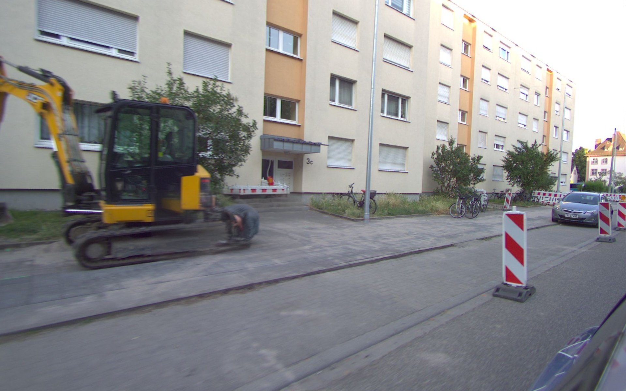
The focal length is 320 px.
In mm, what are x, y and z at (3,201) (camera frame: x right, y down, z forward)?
(-6589, 207, 6981)

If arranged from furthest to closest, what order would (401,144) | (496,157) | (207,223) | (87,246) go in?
(496,157), (401,144), (207,223), (87,246)

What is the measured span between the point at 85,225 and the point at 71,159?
1.22 metres

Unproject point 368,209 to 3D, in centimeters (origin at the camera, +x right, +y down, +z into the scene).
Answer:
(217, 61, 1172)

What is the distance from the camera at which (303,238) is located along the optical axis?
7.81 meters

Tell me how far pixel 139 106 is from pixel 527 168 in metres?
28.8

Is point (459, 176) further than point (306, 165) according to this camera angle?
Yes

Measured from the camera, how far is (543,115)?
36.1 meters

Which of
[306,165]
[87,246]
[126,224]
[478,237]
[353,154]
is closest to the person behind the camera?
[87,246]

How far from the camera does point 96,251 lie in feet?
16.0

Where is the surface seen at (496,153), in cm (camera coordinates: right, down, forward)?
(1747, -337, 3007)

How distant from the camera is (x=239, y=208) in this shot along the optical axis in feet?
20.1

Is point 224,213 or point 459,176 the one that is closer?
point 224,213

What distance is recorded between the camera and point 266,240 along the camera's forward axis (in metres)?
6.44

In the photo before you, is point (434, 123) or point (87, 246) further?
point (434, 123)

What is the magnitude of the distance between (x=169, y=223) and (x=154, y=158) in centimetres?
114

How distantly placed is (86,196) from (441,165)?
2137cm

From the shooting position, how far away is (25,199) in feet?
28.8

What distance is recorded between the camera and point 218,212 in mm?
5873

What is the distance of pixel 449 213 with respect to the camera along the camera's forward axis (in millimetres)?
15840

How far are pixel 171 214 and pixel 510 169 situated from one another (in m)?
30.0

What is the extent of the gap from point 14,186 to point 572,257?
13977 millimetres

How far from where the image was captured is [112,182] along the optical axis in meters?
5.05
